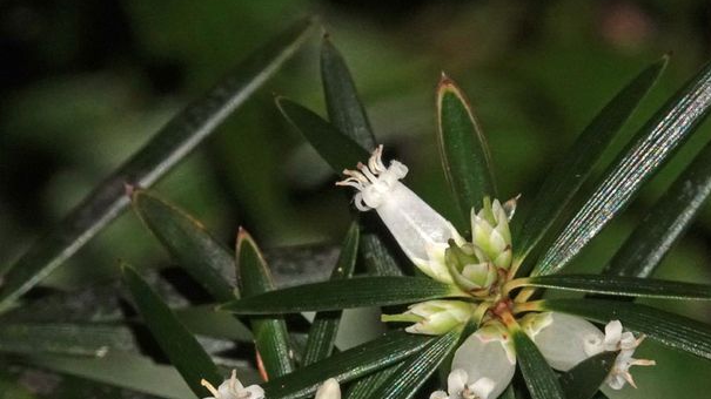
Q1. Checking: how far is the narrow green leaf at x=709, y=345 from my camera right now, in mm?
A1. 113mm

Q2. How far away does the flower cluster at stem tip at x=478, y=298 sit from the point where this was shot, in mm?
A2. 118mm

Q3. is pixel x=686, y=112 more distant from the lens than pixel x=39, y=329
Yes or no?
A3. No

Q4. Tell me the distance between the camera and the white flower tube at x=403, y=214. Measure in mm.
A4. 120mm

